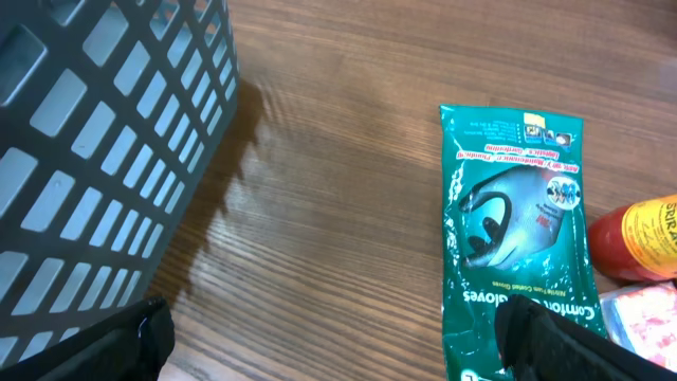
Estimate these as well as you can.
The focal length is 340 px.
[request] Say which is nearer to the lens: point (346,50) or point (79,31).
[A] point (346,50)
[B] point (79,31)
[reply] [B]
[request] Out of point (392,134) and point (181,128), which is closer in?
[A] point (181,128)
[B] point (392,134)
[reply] [A]
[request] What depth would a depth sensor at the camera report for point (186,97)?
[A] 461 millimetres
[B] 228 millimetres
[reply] [B]
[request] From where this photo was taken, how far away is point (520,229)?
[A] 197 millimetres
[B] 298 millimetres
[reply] [B]
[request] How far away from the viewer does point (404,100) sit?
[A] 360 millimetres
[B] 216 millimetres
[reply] [A]
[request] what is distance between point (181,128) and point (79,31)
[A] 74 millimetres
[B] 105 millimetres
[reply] [B]
